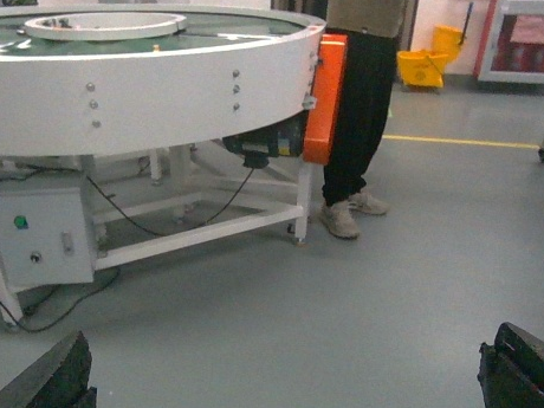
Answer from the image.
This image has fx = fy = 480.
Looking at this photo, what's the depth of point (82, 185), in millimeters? The camera is 1390mm from point (82, 185).
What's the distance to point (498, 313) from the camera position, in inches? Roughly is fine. 66in, roughly.
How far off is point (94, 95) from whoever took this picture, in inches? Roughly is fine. Roughly 46in.
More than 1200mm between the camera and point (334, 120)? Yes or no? Yes.
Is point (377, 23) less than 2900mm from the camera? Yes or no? Yes.
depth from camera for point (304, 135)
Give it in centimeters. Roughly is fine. The depth is 171cm.
